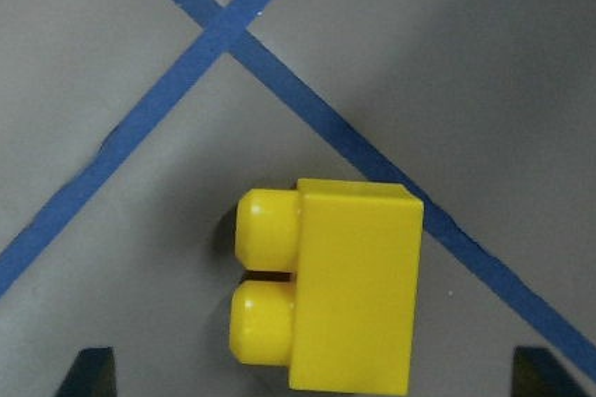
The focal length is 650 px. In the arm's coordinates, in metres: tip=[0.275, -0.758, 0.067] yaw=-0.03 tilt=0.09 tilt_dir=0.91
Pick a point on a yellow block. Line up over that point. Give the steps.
Yellow block: at (337, 323)
Spot straight below the gripper: (305, 314)
Gap right in the image ~ 0.009 m
Gap up in the image ~ -0.004 m
Image right, in the arm's axes = (cos(yaw), sin(yaw)) = (cos(-0.03), sin(-0.03)) = (1.000, -0.030)
Image up, in the arm's axes = (-sin(yaw), cos(yaw)) = (0.030, 1.000)
Move = gap right * image right + gap up * image up = 0.009 * (1.000, -0.030) + (-0.004) * (0.030, 1.000) = (0.009, -0.004) m
Goal = tip + move = (0.275, -0.758) + (0.009, -0.004) = (0.284, -0.762) m
Length of the move = sqrt(0.009**2 + (-0.004)**2) = 0.010 m
Lined up to begin with (within 0.02 m)? 0.010 < 0.02, so yes
